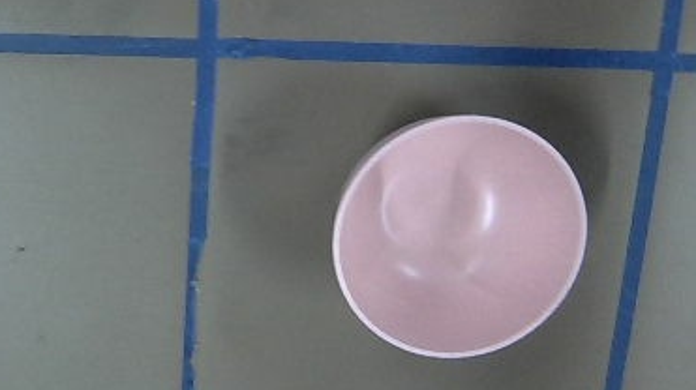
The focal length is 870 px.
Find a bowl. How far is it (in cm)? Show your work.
Location: (458, 233)
Endpoints: (334, 236), (586, 236)
Size in pixels = 586 − 334 = 252 px
Real size ≈ 12.2 cm
Distance from the camera = focal length × real size / size in pixels = 870 × 12.2 / 252 = 42.1 cm
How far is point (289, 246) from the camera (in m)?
0.462
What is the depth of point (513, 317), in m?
0.444
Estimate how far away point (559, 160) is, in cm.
40.9
